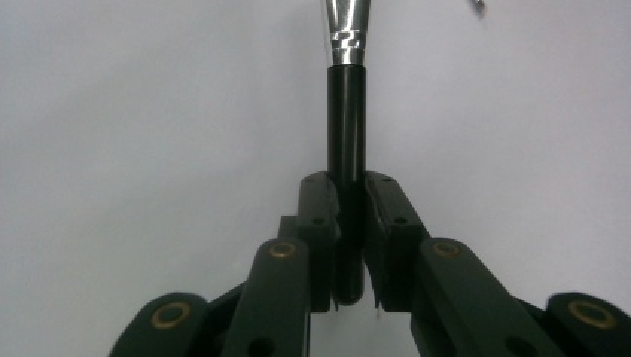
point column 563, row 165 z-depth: 158 mm
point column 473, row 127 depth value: 151 mm
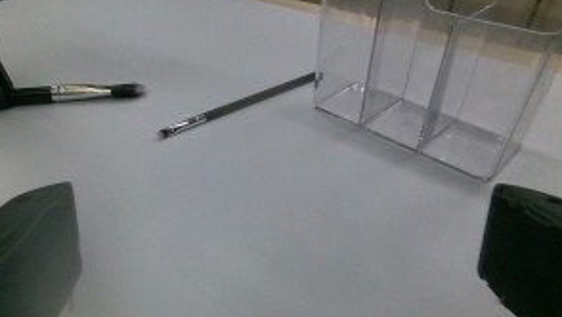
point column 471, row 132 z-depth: 238 mm
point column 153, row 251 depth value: 195 mm
